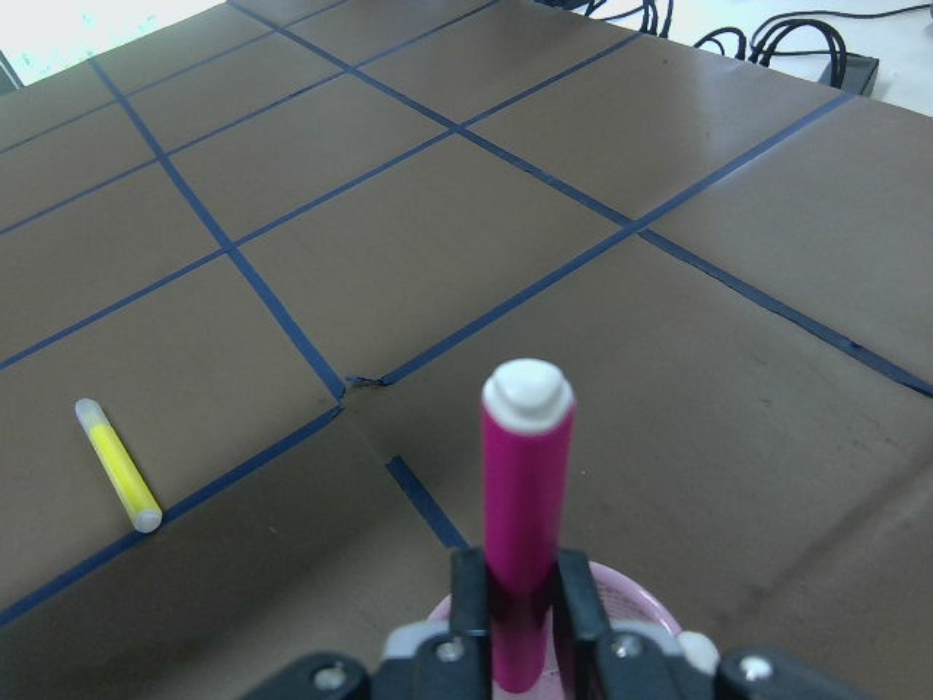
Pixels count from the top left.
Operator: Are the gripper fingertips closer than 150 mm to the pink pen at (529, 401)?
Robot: Yes
